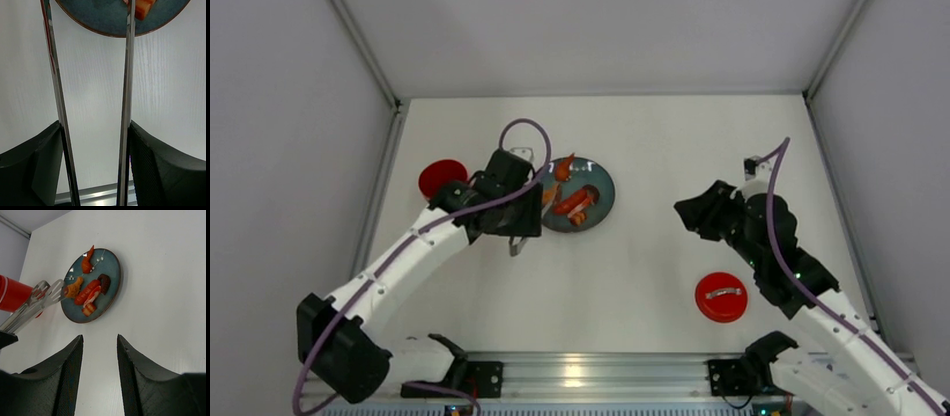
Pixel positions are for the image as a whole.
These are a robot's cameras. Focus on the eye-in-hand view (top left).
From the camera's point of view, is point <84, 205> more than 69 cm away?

No.

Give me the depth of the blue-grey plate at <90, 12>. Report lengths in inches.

9.5 in.

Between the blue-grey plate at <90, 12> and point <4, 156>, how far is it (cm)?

21.7 cm.

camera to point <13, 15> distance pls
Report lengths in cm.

24.3 cm.

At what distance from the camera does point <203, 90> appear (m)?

0.325 m.

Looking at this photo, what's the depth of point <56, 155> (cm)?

11.9 cm.

